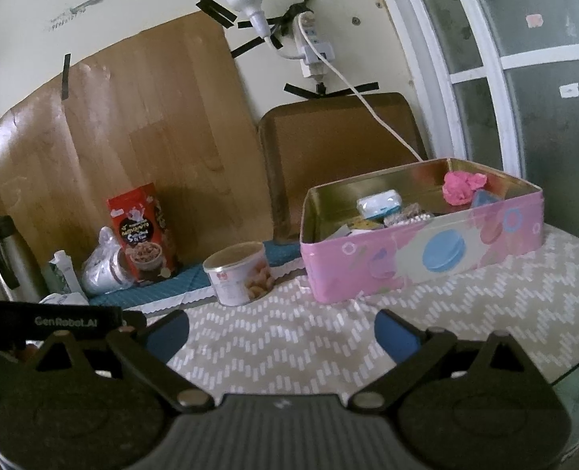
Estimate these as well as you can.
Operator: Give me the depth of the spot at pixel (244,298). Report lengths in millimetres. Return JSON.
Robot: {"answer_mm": 346}
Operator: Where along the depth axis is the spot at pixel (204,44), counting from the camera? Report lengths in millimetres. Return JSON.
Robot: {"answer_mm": 512}
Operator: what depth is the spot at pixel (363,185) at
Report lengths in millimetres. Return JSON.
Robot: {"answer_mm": 547}
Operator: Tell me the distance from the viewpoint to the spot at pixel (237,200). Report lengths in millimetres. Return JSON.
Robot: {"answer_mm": 612}
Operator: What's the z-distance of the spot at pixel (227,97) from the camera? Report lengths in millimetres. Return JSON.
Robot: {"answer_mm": 551}
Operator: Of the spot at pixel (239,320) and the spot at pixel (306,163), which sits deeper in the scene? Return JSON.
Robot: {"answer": "spot at pixel (306,163)"}
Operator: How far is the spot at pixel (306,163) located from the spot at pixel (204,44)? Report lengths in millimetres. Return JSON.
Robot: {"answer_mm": 343}
